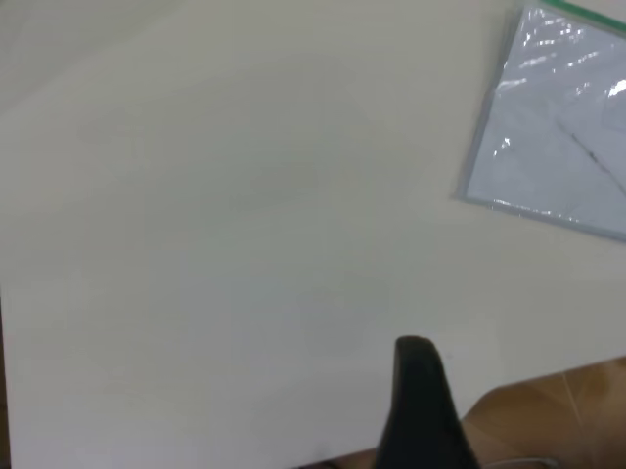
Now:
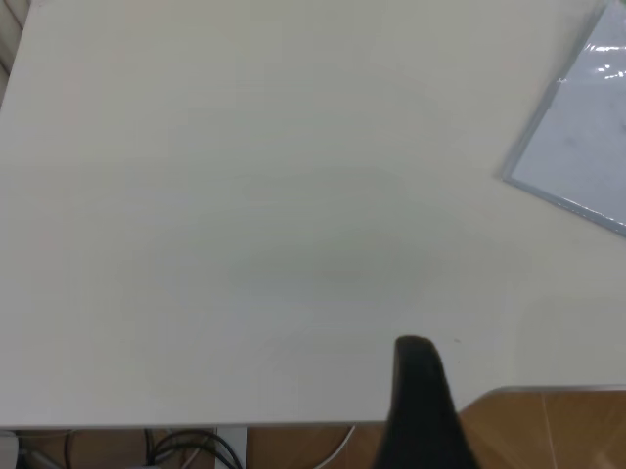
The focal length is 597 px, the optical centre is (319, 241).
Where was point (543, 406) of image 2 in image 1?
hidden
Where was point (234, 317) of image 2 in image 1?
[260, 379]
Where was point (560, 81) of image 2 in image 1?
[494, 91]
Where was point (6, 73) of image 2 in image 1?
out of view
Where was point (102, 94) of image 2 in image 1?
[88, 197]
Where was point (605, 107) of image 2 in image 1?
[538, 109]
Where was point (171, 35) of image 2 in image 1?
[134, 123]
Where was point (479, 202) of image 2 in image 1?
[445, 225]
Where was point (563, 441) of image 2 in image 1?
hidden
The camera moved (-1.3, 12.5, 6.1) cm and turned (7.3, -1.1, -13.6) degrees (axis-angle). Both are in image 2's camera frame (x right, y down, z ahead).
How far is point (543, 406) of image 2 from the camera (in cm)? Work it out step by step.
Same point in image 1: hidden, so can't triangulate
Estimated depth: about 125.3 cm
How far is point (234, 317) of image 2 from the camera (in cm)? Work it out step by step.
Same point in image 1: (260, 379)
Lens distortion: small
Corrected for the turn = (260, 379) rotated by (-7.3, 1.1, 13.6) degrees = (228, 444)
Parallax in y = 444 - 317 = 127 px
Pixels from centre = 444 - 241 = 203 px
Depth = (focal length * move down - pixels from centre * move ahead) / parallax = (597 * 12.5 - 203 * 6.1) / 127 = (7462.5 - 1238.3) / 127 = 6224.2 / 127 = 49.0 cm
